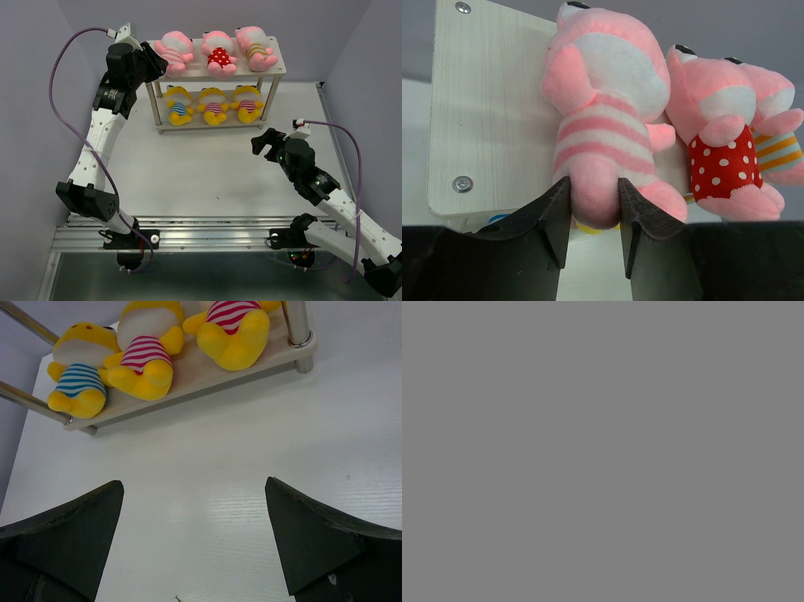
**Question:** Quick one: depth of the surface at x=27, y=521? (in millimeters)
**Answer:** 87

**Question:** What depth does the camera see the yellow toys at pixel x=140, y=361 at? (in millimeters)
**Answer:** 358

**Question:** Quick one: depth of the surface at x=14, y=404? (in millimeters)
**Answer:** 745

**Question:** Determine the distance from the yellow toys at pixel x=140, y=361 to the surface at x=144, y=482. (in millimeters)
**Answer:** 212

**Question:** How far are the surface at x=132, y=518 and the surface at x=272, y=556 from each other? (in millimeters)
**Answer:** 250

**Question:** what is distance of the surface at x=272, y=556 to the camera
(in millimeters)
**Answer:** 320

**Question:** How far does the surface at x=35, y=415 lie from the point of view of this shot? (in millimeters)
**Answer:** 720

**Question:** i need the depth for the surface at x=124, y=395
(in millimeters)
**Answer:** 454

